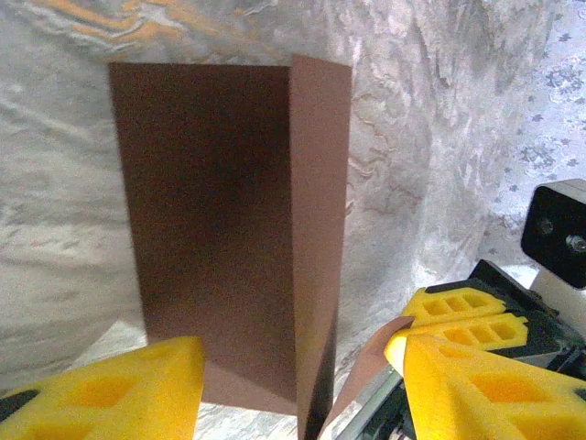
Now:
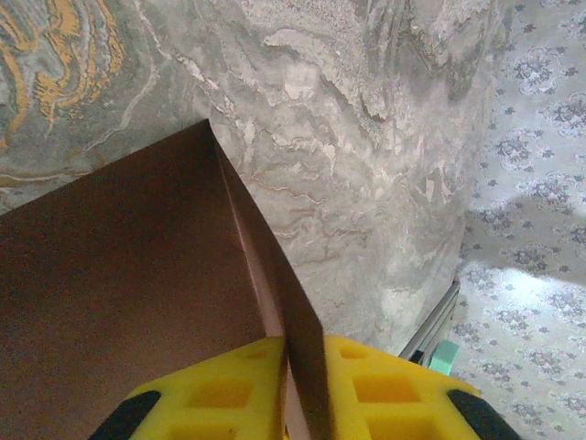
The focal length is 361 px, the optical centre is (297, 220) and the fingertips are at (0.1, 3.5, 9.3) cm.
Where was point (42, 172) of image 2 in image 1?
[213, 22]
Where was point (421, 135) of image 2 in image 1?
[471, 114]
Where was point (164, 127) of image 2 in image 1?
[301, 18]
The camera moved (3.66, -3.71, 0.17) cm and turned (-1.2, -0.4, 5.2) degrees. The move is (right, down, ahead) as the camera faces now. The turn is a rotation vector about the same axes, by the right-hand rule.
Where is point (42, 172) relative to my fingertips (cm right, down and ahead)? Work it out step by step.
Same point in image 1: (213, 22)
Lens distortion: small
Without the rotation = (213, 22) rotated by (1.2, 0.4, -5.2) degrees = (197, 21)
Parallax in x = 197 - 42 = 155 px
Pixels from centre = 197 - 297 = -100 px
Depth = (focal length · move right - pixels from centre · move ahead) / parallax = (361 · 3.66 - (-100) · 0.17) / 155 = (1321.26 - (-17)) / 155 = 1338.26 / 155 = 8.6 cm
Right of the camera = (x - centre x) · depth / focal length = (42 - 297) · 8.6 / 361 = -6.1 cm
Down from the camera = (y - centre y) · depth / focal length = (172 - 220) · 8.6 / 361 = -1.1 cm
From the fingertips = (right, down, depth) - fingertips = (-6.1, -1.1, 8.6) - (0.1, 3.5, 9.3) = (-6.2, -4.6, -0.7) cm
Is that point where the fingertips would close? no
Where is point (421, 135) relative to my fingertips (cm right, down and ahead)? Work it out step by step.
Same point in image 1: (471, 114)
Lens distortion: small
Without the rotation = (471, 114) rotated by (1.2, 0.4, -5.2) degrees = (465, 90)
Parallax in y = 90 - 135 = -45 px
Pixels from centre = 90 - 220 = -130 px
Depth = (focal length · move down - pixels from centre · move ahead) / parallax = (361 · (-3.71) - (-130) · 0.17) / (-45) = (-1339.31 - (-22.1)) / (-45) = -1317.21 / (-45) = 29.3 cm
Right of the camera ≈ 10.2 cm
Down from the camera ≈ -7.0 cm
From the fingertips = (right, down, depth) - fingertips = (10.2, -7.0, 29.3) - (0.1, 3.5, 9.3) = (10.1, -10.5, 20.0) cm
Is that point where the fingertips would close? no
